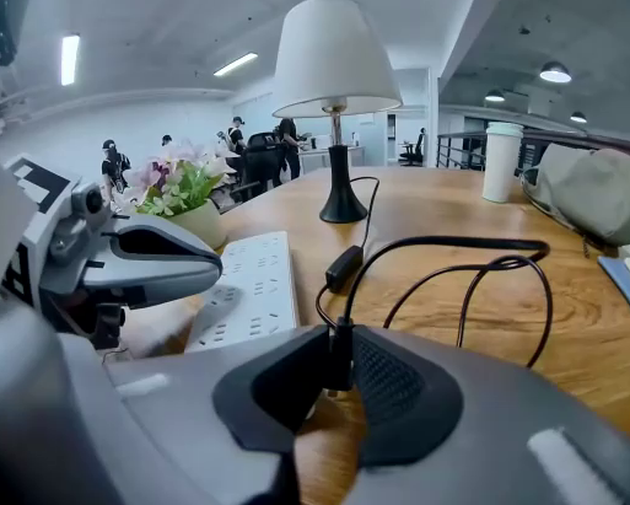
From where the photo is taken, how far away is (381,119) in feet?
10.313

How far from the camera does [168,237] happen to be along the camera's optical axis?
0.468ft

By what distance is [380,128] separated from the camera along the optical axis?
3.231m

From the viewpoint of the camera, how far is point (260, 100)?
3773 millimetres

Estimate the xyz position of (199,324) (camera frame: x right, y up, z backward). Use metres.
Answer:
(-0.098, -0.062, -0.143)

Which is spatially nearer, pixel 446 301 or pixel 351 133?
pixel 446 301

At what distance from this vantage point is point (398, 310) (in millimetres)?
158

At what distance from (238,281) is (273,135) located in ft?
5.982

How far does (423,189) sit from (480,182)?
0.266m

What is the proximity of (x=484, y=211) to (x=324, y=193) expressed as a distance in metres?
0.409

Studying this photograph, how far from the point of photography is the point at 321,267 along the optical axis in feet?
0.764

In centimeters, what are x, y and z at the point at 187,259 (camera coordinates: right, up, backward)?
(-10.0, -0.7, -13.4)

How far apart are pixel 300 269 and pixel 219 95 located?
6122mm

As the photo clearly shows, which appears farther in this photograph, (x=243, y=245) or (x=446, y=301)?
(x=243, y=245)

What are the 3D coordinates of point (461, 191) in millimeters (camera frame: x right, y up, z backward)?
(401, 165, -398)

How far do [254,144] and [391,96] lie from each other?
1.702m

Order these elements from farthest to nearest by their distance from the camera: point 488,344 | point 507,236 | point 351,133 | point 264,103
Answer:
point 264,103
point 351,133
point 507,236
point 488,344

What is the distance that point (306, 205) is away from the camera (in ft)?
1.458

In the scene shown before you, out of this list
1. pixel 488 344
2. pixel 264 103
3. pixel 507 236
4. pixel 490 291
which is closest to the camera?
pixel 488 344

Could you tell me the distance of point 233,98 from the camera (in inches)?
154.58

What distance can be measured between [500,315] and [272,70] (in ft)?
17.967

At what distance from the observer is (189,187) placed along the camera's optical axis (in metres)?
0.242
